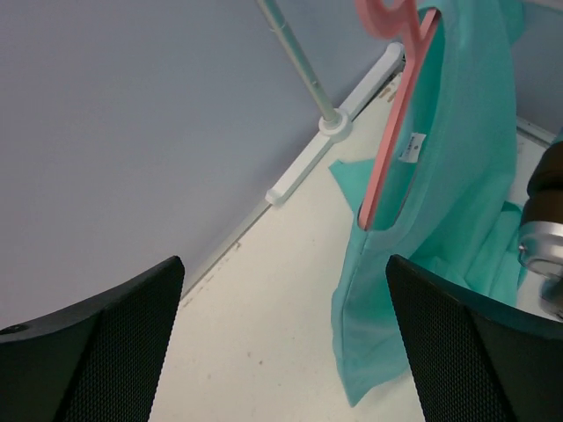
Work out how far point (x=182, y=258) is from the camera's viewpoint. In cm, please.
67.6 centimetres
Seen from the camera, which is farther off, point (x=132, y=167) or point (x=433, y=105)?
Point (x=132, y=167)
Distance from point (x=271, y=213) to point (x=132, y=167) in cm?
26.7 centimetres
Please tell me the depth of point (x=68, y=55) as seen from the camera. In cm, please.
36.6 centimetres
